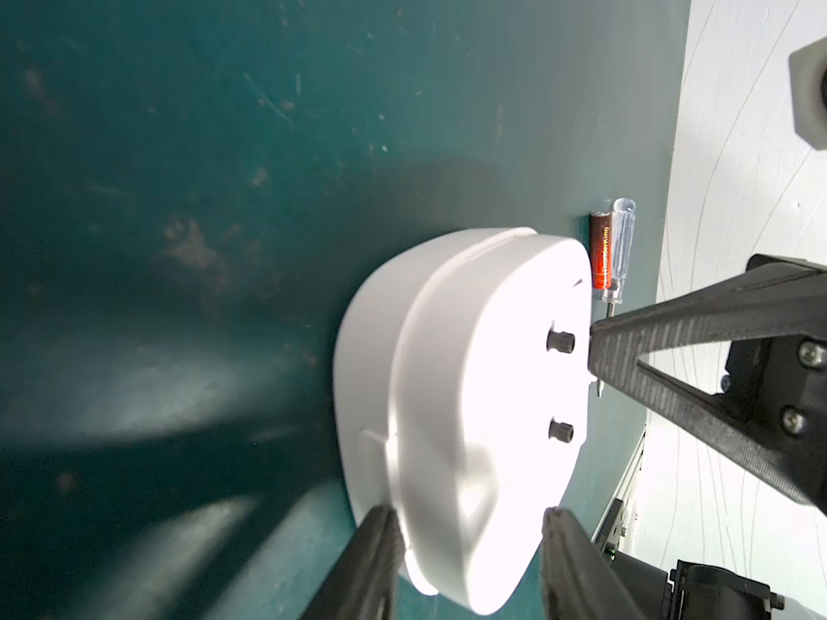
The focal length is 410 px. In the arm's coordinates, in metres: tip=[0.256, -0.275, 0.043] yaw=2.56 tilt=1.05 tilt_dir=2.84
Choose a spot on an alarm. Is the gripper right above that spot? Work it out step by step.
Alarm: at (462, 419)
Going straight down, the gripper lands at: (472, 532)
Error right in the picture ≈ -0.007 m
Error up in the picture ≈ 0.031 m
Picture right, in the arm's axes = (cos(yaw), sin(yaw)) = (cos(2.56), sin(2.56)) = (-0.836, 0.549)
Picture up, in the arm's axes = (-sin(yaw), cos(yaw)) = (-0.549, -0.836)
Move = error right × picture right + error up × picture up = -0.007 × (-0.836, 0.549) + 0.031 × (-0.549, -0.836) = (-0.011, -0.030) m
New position = tip + move = (0.256, -0.275) + (-0.011, -0.030) = (0.245, -0.305) m
Distance to move = √((-0.011)² + (-0.030)²) = 0.032 m
Lined up (within 0.02 m)? 0.032 ≥ 0.02, so no
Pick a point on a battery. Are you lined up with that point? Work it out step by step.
Battery: at (602, 253)
Going straight down, the gripper lands at: (472, 532)
Error right in the picture ≈ 0.204 m
Error up in the picture ≈ 0.038 m
Picture right, in the arm's axes = (cos(yaw), sin(yaw)) = (cos(2.56), sin(2.56)) = (-0.836, 0.549)
Picture up, in the arm's axes = (-sin(yaw), cos(yaw)) = (-0.549, -0.836)
Move = error right × picture right + error up × picture up = 0.204 × (-0.836, 0.549) + 0.038 × (-0.549, -0.836) = (-0.191, 0.080) m
New position = tip + move = (0.256, -0.275) + (-0.191, 0.080) = (0.065, -0.195) m
Distance to move = √((-0.191)² + 0.080²) = 0.207 m
Lined up (within 0.02 m)? 0.207 ≥ 0.02, so no
